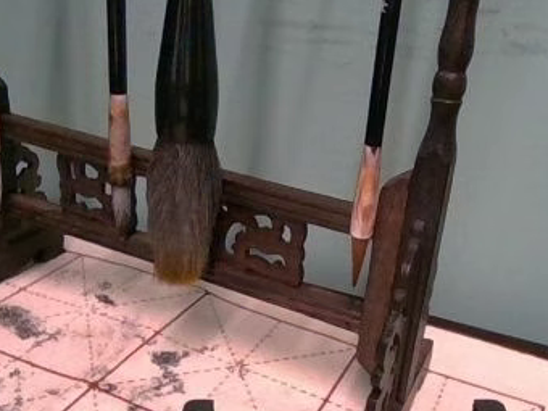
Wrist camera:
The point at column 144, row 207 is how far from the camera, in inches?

Roughly 13.5 inches from the viewpoint.

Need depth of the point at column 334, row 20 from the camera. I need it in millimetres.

363 millimetres from the camera.

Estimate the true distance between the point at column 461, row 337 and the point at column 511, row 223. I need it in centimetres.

Around 7.3 centimetres, point to point.

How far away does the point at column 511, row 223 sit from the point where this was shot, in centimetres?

About 36.2 centimetres.

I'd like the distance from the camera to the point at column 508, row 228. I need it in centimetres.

Close to 36.4 centimetres.

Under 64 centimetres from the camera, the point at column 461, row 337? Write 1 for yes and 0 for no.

1

